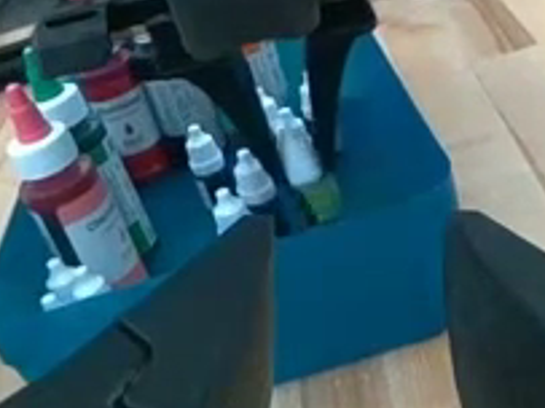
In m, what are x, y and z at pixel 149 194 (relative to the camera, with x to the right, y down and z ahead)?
(-0.072, -0.007, 0.516)

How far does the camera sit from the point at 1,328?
1.077ft

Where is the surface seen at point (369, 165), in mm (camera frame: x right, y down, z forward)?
(52, -22, 468)

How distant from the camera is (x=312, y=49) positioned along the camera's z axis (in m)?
0.353

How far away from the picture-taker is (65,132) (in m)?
0.375

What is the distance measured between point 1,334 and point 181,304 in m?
0.267

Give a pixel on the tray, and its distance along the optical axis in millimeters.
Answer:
(358, 285), 326 millimeters

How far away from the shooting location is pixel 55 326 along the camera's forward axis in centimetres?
32.5

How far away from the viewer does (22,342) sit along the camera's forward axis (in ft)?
1.075

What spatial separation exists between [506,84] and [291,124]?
17.8cm

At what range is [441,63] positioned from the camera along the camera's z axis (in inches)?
21.72

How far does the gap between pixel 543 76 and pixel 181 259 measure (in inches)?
9.08

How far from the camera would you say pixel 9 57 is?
785mm

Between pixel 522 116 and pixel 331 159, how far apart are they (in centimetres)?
13.4

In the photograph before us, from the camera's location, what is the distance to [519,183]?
0.416 m
